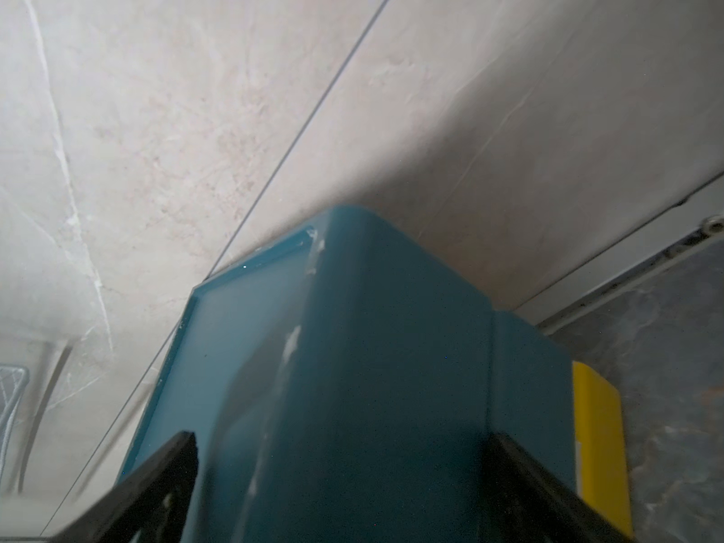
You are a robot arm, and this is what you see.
Along the camera's viewing axis, pixel column 412, row 430 is 8cm out.
The picture puts pixel column 616, row 177 at a depth of 18cm.
From the camera, pixel column 621, row 455 is more distant than pixel column 494, row 428 by 9cm.
Out of pixel column 332, row 70 and pixel column 64, row 269, closest to the camera is pixel column 332, row 70.
The distance between the lens and pixel column 21, row 325 is 21cm.
The distance from pixel column 412, row 430 to pixel column 616, row 177 is 19cm.
